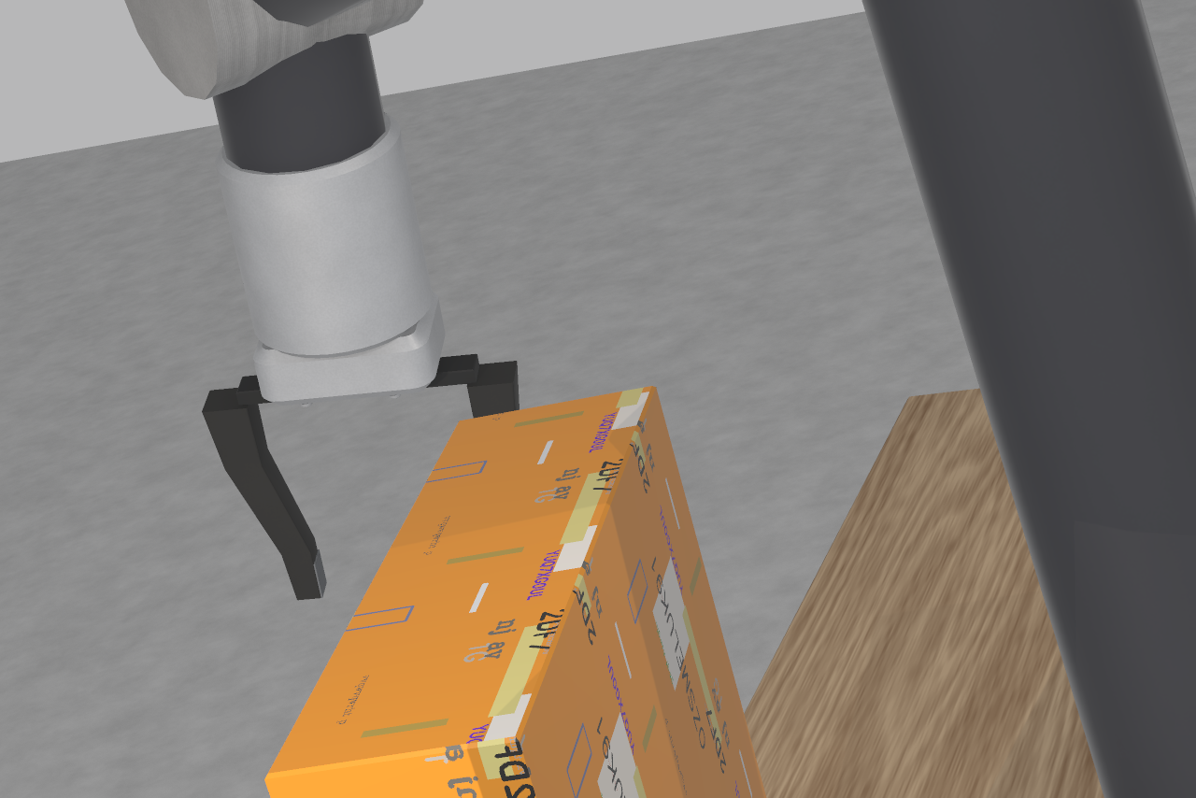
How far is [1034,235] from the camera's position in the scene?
1.973 feet

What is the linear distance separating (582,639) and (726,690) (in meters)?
0.132

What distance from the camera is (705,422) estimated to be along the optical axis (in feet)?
11.476

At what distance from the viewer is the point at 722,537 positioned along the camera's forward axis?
10.319ft

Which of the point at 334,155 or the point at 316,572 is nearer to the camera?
the point at 334,155

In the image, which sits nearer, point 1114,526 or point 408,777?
point 408,777

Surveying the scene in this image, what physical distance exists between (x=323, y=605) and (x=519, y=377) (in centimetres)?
68.6

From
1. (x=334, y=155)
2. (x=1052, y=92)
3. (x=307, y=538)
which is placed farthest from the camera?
(x=307, y=538)

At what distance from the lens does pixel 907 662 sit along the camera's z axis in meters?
1.148

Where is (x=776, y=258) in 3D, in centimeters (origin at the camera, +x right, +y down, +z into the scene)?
(26.5, -20.9, 404.7)

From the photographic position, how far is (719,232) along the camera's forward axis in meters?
4.241

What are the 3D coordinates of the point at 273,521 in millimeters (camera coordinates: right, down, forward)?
(-127, 48, 1066)

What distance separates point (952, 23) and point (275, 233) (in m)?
0.428

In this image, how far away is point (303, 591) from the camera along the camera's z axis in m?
1.083

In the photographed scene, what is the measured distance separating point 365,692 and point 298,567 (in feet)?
1.694

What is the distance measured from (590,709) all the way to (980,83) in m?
0.160

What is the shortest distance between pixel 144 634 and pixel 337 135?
2.437m

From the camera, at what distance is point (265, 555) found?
3.463 meters

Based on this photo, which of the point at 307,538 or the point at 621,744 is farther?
the point at 307,538

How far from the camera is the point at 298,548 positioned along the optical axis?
1.072 meters

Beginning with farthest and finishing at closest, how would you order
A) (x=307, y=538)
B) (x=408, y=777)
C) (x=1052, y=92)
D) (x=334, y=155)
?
(x=307, y=538)
(x=334, y=155)
(x=1052, y=92)
(x=408, y=777)

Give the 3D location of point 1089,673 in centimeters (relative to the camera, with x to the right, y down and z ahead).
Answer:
(11.6, 6.4, 64.1)

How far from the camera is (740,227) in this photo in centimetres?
423.5
